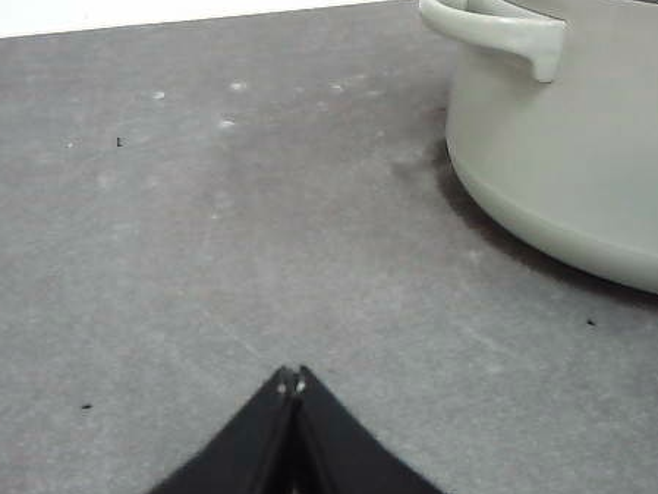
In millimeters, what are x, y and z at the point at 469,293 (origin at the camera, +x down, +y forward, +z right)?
(22, 320, 67)

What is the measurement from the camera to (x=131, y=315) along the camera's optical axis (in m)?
0.309

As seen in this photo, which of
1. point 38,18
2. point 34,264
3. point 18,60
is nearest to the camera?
point 34,264

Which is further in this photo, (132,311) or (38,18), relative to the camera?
(38,18)

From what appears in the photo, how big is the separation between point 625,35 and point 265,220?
7.85 inches

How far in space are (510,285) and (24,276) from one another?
0.244 m

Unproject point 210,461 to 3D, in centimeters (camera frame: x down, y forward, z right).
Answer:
(3.0, 9.1, -1.6)

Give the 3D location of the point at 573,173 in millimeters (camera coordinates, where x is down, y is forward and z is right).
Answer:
(-31, 285, 102)

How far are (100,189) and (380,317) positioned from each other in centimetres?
20.3

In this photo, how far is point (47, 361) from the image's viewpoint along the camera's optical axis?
0.286 meters

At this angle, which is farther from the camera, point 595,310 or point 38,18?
point 38,18

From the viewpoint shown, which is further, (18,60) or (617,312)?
(18,60)

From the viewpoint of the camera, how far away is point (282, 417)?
0.106 meters

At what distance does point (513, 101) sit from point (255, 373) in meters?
0.162

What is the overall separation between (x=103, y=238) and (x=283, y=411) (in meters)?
0.282

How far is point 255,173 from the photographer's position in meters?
0.419

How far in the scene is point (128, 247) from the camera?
1.166 feet

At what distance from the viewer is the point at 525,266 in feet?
1.109

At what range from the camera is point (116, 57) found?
604mm

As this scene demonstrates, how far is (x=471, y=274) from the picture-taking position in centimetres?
33.3

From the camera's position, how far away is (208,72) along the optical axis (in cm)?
56.6

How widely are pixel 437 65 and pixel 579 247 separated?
30.5 cm

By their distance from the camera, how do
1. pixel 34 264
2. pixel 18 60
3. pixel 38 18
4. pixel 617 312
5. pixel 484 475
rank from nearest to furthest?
pixel 484 475 → pixel 617 312 → pixel 34 264 → pixel 18 60 → pixel 38 18
